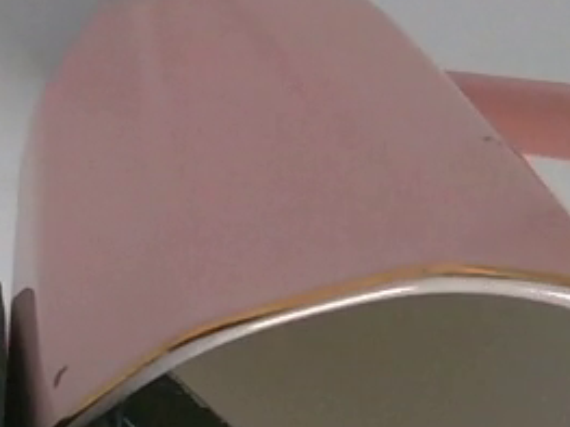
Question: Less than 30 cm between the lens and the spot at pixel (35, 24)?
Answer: yes

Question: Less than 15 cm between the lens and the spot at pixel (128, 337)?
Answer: yes

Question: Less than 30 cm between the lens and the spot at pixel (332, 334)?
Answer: yes

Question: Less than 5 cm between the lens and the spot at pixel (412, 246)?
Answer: no

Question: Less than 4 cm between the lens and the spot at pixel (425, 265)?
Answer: no

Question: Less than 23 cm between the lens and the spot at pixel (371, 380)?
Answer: yes

